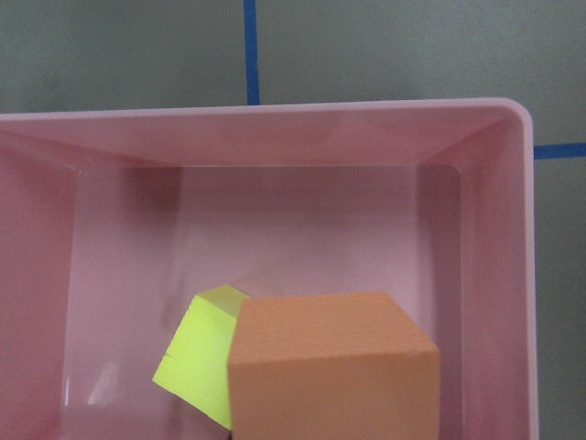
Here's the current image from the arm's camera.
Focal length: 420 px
[request] How much extra distance from the camera does the surface at (369, 110) have compared with the surface at (265, 391)? Use a full sentence.
[reply] Along the viewing axis, the surface at (369, 110) lies beyond the surface at (265, 391) by 111mm.
[request] Along the viewing direction, how far away is the surface at (70, 78)? Use a full sentence.
[reply] The camera sees the surface at (70, 78) at a depth of 356mm.
[request] The surface at (92, 42) and the surface at (567, 50): distance? Use a full sentence.
[reply] The segment joining the surface at (92, 42) and the surface at (567, 50) has a length of 369mm.
[request] Can you tell if the surface at (92, 42) is closer to the camera than the surface at (553, 150)?
[reply] No
[request] I'm wondering how far the surface at (265, 391) is from the surface at (553, 150). Use a full sentence.
[reply] The 3D distance between the surface at (553, 150) and the surface at (265, 391) comes to 281mm.
[request] Find the distance between the surface at (12, 330) and the camera. Use a full sentence.
[reply] The distance from the camera to the surface at (12, 330) comes out to 290mm.
